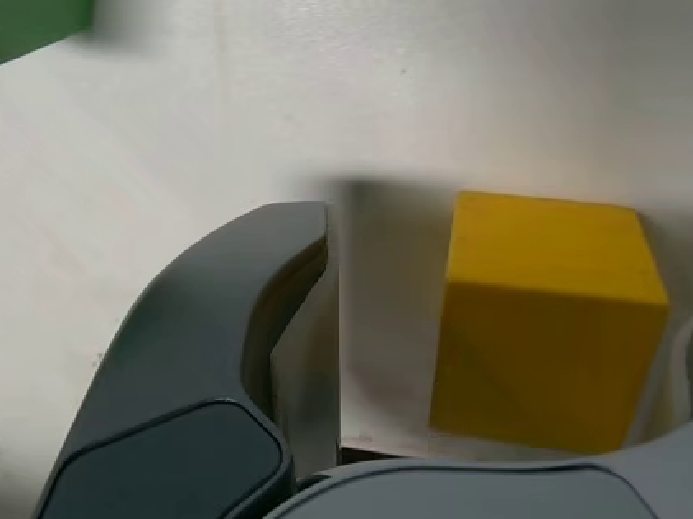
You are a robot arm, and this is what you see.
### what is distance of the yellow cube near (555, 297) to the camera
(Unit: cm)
11 centimetres

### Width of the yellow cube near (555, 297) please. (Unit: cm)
4 centimetres

